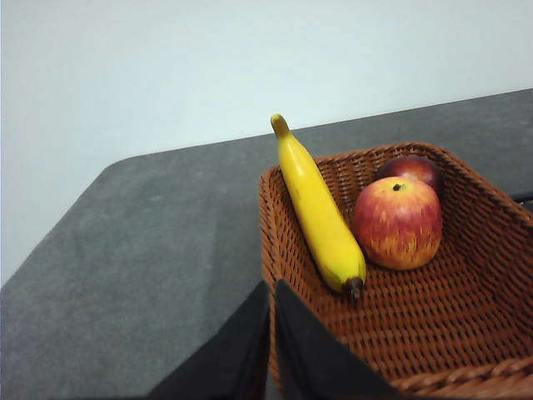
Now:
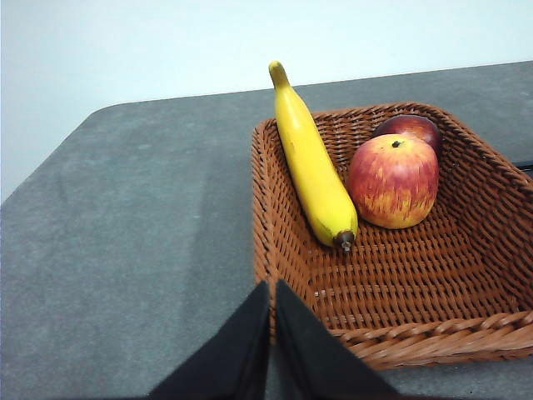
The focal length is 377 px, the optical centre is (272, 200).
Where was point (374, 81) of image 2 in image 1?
[374, 119]
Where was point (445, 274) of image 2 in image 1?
[457, 315]
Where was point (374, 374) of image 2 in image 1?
on the gripper
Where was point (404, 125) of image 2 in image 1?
[404, 166]
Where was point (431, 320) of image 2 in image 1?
[446, 365]
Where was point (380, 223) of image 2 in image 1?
[388, 265]
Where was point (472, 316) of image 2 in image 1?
[487, 359]
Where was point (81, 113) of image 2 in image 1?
[95, 168]
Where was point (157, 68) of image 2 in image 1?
[166, 122]
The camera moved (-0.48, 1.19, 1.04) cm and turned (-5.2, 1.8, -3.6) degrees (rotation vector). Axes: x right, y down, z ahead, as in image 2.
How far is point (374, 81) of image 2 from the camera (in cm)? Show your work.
Match in image 1: (374, 119)
Lens distortion: small
Without the rotation = (374, 119) rotated by (5.2, -1.8, 3.6) degrees = (370, 90)
Parallax in y = 90 - 81 = 9 px, too small to triangulate
Depth by eye: about 68.3 cm
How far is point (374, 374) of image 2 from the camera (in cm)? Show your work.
Match in image 1: it moves with the camera, so can't triangulate
Depth by eye: about 7.3 cm
